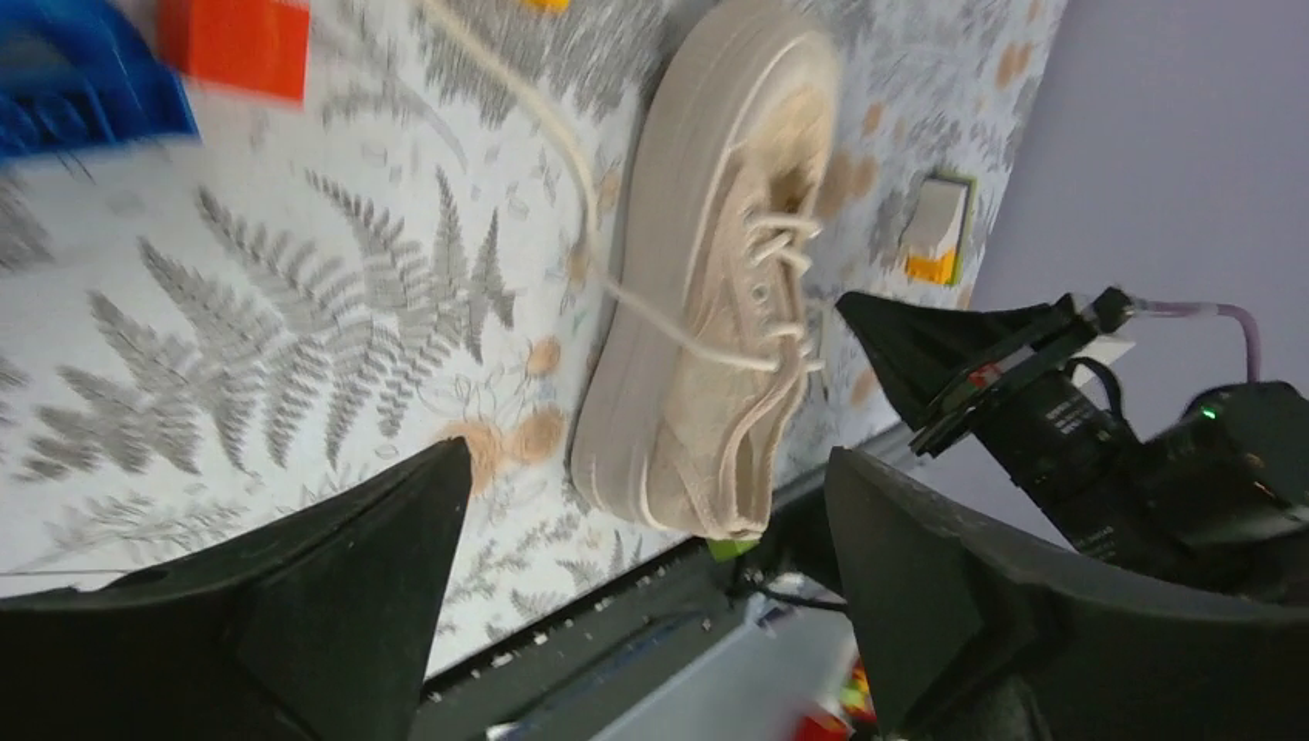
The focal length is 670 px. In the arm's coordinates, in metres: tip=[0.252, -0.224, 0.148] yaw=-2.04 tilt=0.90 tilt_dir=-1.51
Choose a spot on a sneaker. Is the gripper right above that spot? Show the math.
Sneaker: pixel (706, 363)
Going straight down, the gripper lands at: (372, 315)
Gap right in the image: about 0.114 m
Gap up in the image: about -0.039 m
Image right, in the arm's axes = (cos(yaw), sin(yaw)) = (cos(-2.04), sin(-2.04)) = (-0.452, -0.892)
Image up, in the arm's axes = (-sin(yaw), cos(yaw)) = (0.892, -0.452)
Move = gap right * image right + gap up * image up = 0.114 * (-0.452, -0.892) + (-0.039) * (0.892, -0.452) = (-0.086, -0.084) m
New position = tip + move = (0.252, -0.224) + (-0.086, -0.084) = (0.166, -0.308) m
Length of the move = sqrt((-0.086)^2 + (-0.084)^2) = 0.120 m
Lined up (within 0.02 m)? 0.120 >= 0.02, so no
